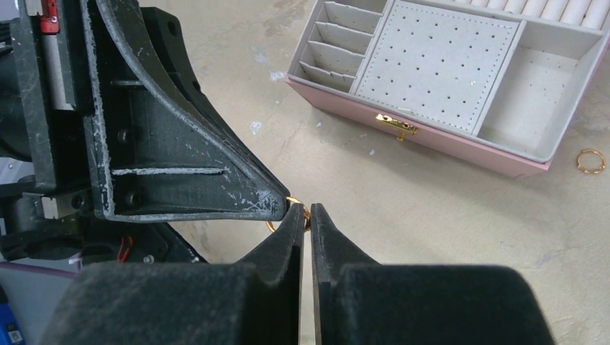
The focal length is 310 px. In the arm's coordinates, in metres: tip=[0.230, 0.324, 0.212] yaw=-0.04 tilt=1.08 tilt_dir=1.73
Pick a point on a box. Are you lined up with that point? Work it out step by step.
Box: at (460, 75)
Where the gripper would land, going straight down: (375, 217)
Gap right in the picture ≈ 0.086 m
Gap up in the picture ≈ 0.111 m
Picture right, in the arm's axes = (cos(yaw), sin(yaw)) = (cos(-0.04), sin(-0.04)) = (0.999, -0.040)
Picture up, in the arm's axes = (-sin(yaw), cos(yaw)) = (0.040, 0.999)
Move = gap right * picture right + gap up * picture up = 0.086 * (0.999, -0.040) + 0.111 * (0.040, 0.999) = (0.090, 0.107) m
Goal = tip + move = (0.230, 0.324) + (0.090, 0.107) = (0.320, 0.431) m
Length of the move = sqrt(0.090^2 + 0.107^2) = 0.140 m
Lined up (within 0.02 m)? 0.140 >= 0.02, so no
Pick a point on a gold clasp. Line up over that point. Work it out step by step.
Gold clasp: at (405, 129)
Where the gripper would land, going straight down: (375, 217)
Gap right in the picture ≈ 0.040 m
Gap up in the picture ≈ 0.073 m
Picture right, in the arm's axes = (cos(yaw), sin(yaw)) = (cos(-0.04), sin(-0.04)) = (0.999, -0.040)
Picture up, in the arm's axes = (-sin(yaw), cos(yaw)) = (0.040, 0.999)
Move = gap right * picture right + gap up * picture up = 0.040 * (0.999, -0.040) + 0.073 * (0.040, 0.999) = (0.043, 0.071) m
Goal = tip + move = (0.230, 0.324) + (0.043, 0.071) = (0.273, 0.395) m
Length of the move = sqrt(0.043^2 + 0.071^2) = 0.083 m
Already lined up (within 0.02 m)? 0.083 >= 0.02, so no
